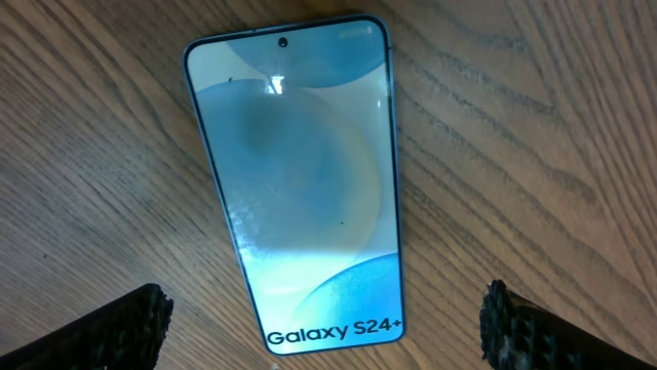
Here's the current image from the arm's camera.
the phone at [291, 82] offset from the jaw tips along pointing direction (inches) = 2
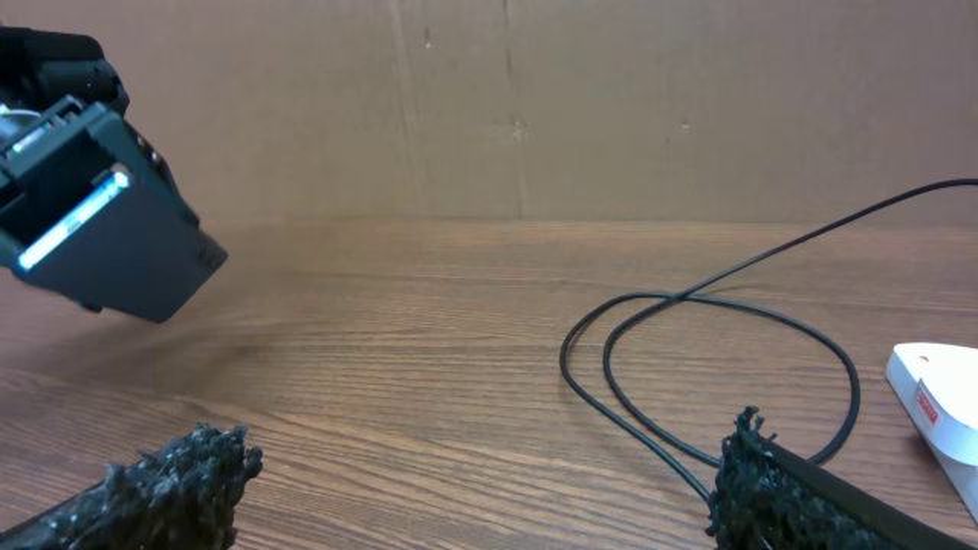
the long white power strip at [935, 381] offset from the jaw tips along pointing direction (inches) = 6
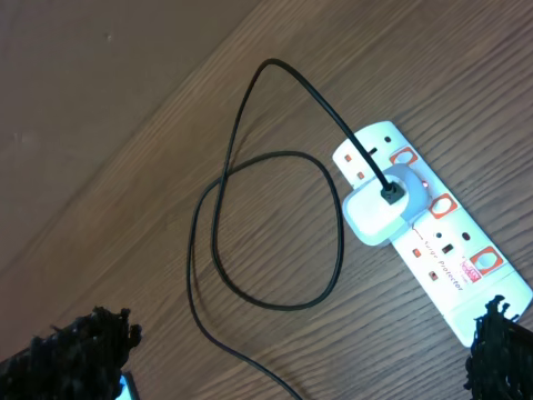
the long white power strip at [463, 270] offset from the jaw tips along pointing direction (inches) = 6
